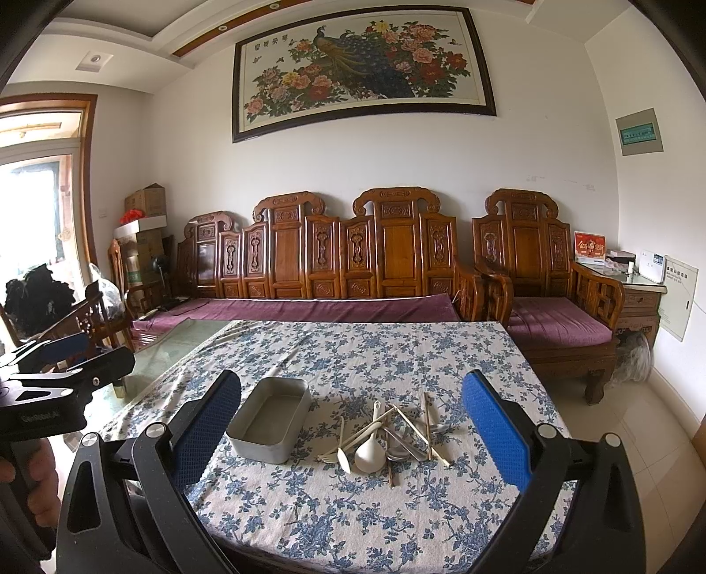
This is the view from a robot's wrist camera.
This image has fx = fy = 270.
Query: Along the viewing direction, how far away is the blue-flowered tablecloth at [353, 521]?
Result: 0.3 metres.
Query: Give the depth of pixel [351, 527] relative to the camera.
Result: 0.3 metres.
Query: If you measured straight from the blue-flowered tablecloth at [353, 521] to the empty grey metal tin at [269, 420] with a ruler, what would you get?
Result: 0.3 metres.
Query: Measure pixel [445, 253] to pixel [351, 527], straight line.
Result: 1.5 metres.
